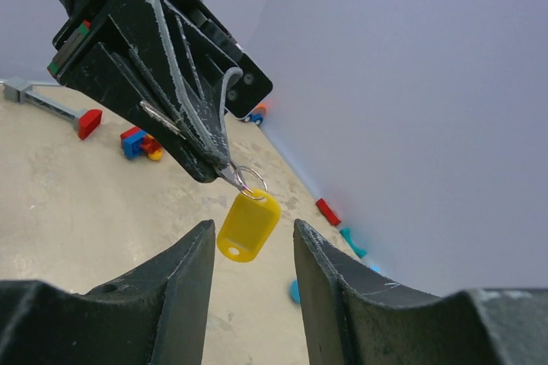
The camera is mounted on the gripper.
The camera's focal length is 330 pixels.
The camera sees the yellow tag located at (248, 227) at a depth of 15 centimeters.
